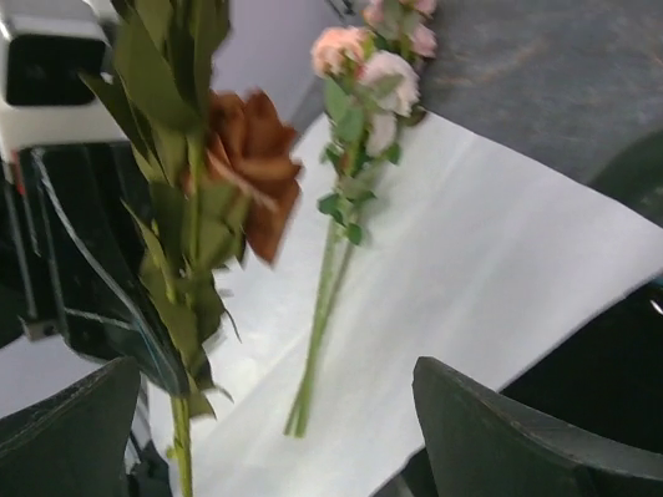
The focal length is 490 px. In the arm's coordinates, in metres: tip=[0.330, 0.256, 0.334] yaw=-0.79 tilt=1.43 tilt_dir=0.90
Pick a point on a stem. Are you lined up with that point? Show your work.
Stem: at (182, 449)
Going straight down, the gripper lands at: (554, 486)
Gap right in the image ≈ -0.097 m
Gap up in the image ≈ -0.003 m
Image right, in the arm's axes = (cos(yaw), sin(yaw)) = (cos(-0.79), sin(-0.79)) = (0.704, -0.710)
Image up, in the arm's axes = (-sin(yaw), cos(yaw)) = (0.710, 0.704)
Move = gap right · image right + gap up · image up = -0.097 · (0.704, -0.710) + (-0.003) · (0.710, 0.704) = (-0.070, 0.067) m
New position = tip + move = (0.330, 0.256) + (-0.070, 0.067) = (0.260, 0.323) m
Length of the move = √((-0.070)² + 0.067²) = 0.097 m
Lined up (within 0.02 m)? 0.097 ≥ 0.02, so no
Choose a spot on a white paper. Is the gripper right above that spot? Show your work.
White paper: at (490, 255)
Going straight down, the gripper lands at: (554, 486)
Gap right in the image ≈ 0.011 m (as if seen from straight overhead; perspective puts the point's pixel left of the landing spot)
Gap up in the image ≈ 0.173 m
Image right, in the arm's axes = (cos(yaw), sin(yaw)) = (cos(-0.79), sin(-0.79)) = (0.704, -0.710)
Image up, in the arm's axes = (-sin(yaw), cos(yaw)) = (0.710, 0.704)
Move = gap right · image right + gap up · image up = 0.011 · (0.704, -0.710) + 0.173 · (0.710, 0.704) = (0.131, 0.114) m
New position = tip + move = (0.330, 0.256) + (0.131, 0.114) = (0.461, 0.370) m
Length of the move = √(0.131² + 0.114²) = 0.174 m
Lined up (within 0.02 m)? 0.174 ≥ 0.02, so no
